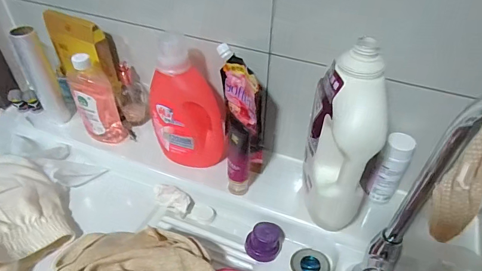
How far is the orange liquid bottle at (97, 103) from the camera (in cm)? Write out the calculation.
Edges: (78, 53), (112, 143)
True span ≈ 19.2 cm
Span in the image = √((112 − 78)² + (143 − 53)²) = 96 px
Focal length ≈ 350 px
Depth = focal length × true span / span in the image = 350 × 19.2 / 96 = 70.0 cm
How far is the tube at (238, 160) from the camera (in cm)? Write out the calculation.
Edges: (236, 119), (237, 195)
True span ≈ 13.1 cm
Span in the image = √((237 − 236)² + (195 − 119)²) = 76 px
Depth = focal length × true span / span in the image = 350 × 13.1 / 76 = 60.3 cm
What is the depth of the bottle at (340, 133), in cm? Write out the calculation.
Edges: (365, 36), (329, 231)
True span ≈ 27.6 cm
Span in the image = √((365 − 329)² + (231 − 36)²) = 198 px
Depth = focal length × true span / span in the image = 350 × 27.6 / 198 = 48.8 cm
